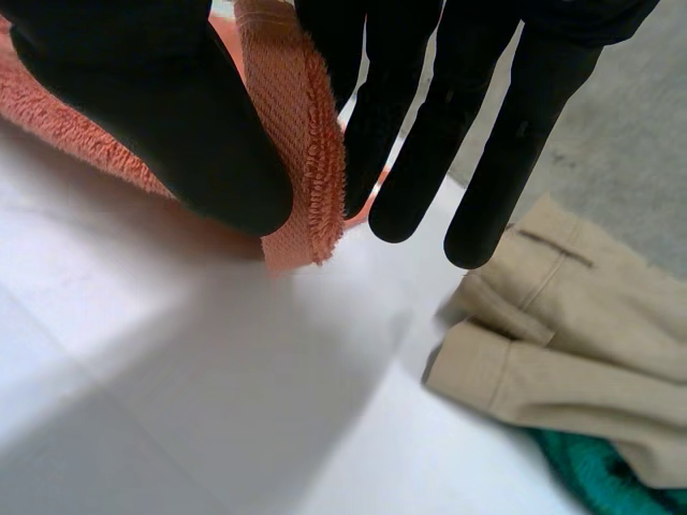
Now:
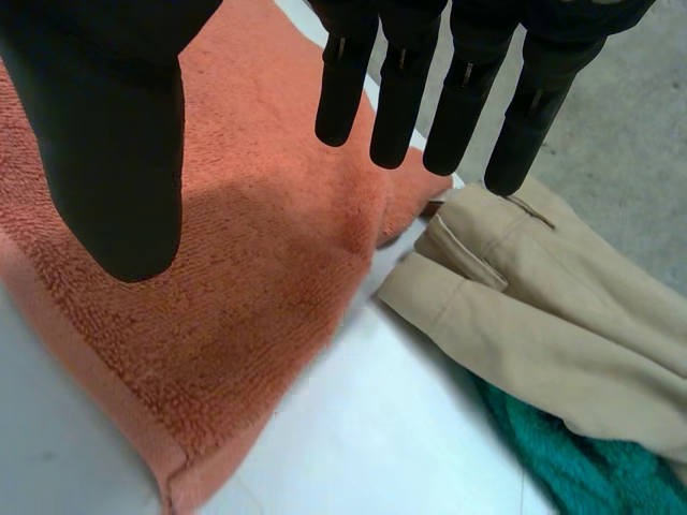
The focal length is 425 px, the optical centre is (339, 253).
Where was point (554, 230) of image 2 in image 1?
[592, 268]
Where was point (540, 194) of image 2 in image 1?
[568, 224]
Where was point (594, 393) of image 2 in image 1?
[670, 448]
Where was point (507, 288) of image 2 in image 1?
[553, 338]
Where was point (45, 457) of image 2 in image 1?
out of view
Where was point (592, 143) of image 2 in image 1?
[612, 150]
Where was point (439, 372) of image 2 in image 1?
[497, 435]
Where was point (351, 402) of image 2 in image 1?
[413, 491]
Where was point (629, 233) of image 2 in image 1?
[668, 235]
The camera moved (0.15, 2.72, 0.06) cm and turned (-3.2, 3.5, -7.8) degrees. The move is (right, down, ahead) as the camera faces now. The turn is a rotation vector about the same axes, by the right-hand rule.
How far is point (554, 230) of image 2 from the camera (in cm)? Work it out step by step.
Same point in image 1: (592, 268)
Lens distortion: small
Corrected for the turn = (592, 268) rotated by (3.2, -3.5, 7.8) degrees = (555, 275)
Shift in y = 275 - 230 = 45 px
Pixels from centre = 275 - 253 = 22 px
Depth = (focal length · move down - pixels from centre · move ahead) / shift = (425 · 2.72 - 22 · 0.06) / 45 = (1156 - 1.32) / 45 = 1154.68 / 45 = 25.7 cm
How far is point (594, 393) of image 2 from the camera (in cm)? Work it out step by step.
Same point in image 1: (670, 448)
Lens distortion: small
Corrected for the turn = (670, 448) rotated by (3.2, -3.5, 7.8) degrees = (597, 451)
Shift in y = 451 - 393 = 58 px
Pixels from centre = 451 - 253 = 198 px
Depth = (focal length · move down - pixels from centre · move ahead) / shift = (425 · 2.72 - 198 · 0.06) / 58 = (1156 - 11.88) / 58 = 1144.12 / 58 = 19.7 cm
